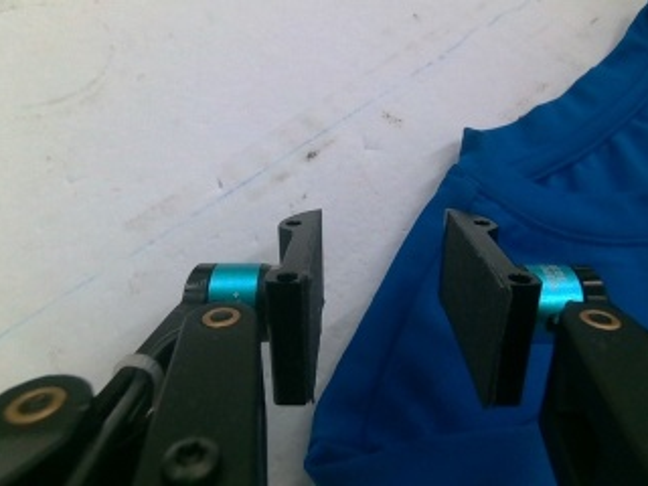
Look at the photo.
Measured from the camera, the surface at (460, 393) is 11 centimetres away.
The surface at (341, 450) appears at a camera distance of 9 centimetres.
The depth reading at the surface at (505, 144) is 14 centimetres.
